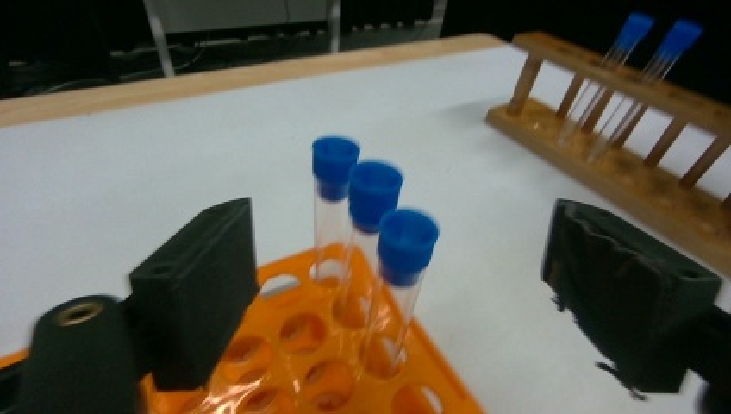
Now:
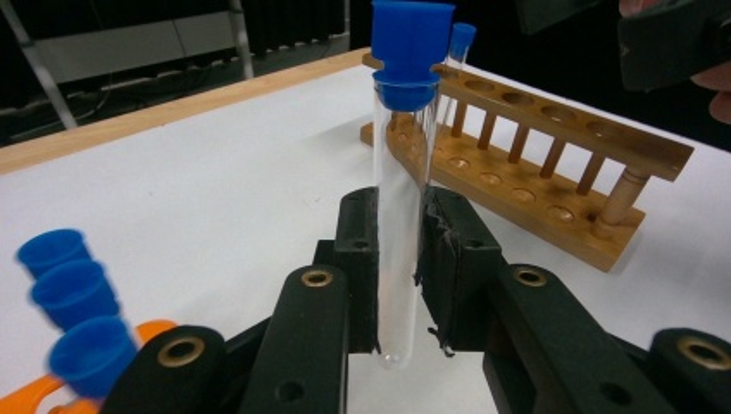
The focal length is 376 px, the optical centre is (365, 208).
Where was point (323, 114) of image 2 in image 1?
[446, 92]
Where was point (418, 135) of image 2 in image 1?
moved
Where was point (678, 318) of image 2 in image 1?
out of view
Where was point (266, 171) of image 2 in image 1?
[397, 136]
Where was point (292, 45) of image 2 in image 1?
[377, 26]
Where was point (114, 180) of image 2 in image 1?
[259, 121]
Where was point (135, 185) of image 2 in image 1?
[278, 128]
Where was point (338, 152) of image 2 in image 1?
[464, 130]
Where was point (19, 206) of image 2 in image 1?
[183, 130]
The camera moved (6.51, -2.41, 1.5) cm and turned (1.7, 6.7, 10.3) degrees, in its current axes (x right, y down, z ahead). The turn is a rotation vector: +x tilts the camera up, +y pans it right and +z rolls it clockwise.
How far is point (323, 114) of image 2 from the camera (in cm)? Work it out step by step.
Same point in image 1: (446, 92)
Lens distortion: small
Without the rotation = (446, 92) rotated by (-1.7, -6.7, -10.3) degrees = (380, 97)
Shift in x = 380 - 323 = 57 px
Pixels from centre = 380 - 365 = 15 px
Depth = (focal length · move right - pixels from centre · move ahead) / shift = (376 · 6.51 - 15 · 1.5) / 57 = (2447.76 - 22.5) / 57 = 2425.26 / 57 = 42.5 cm
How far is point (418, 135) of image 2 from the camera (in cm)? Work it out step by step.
Same point in image 1: it moved, so can't triangulate
Depth ≈ 7.5 cm
